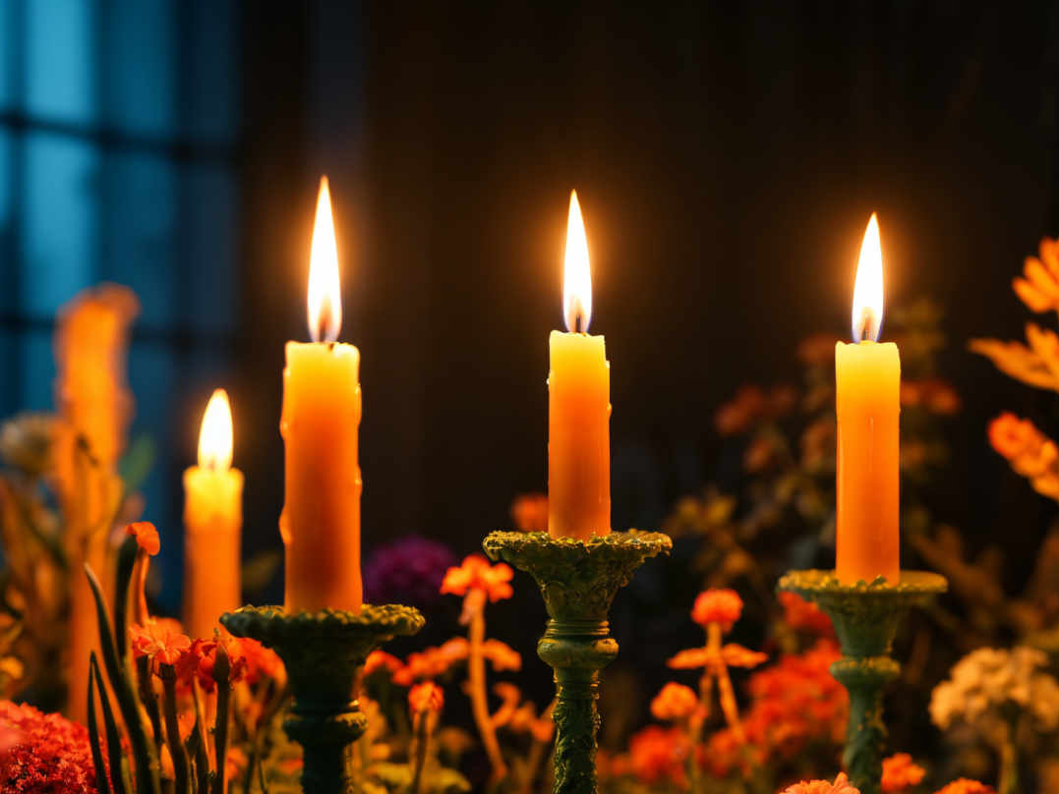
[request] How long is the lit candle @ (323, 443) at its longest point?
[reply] About 5.6 inches.
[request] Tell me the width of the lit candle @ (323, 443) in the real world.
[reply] About 0.9 inches.
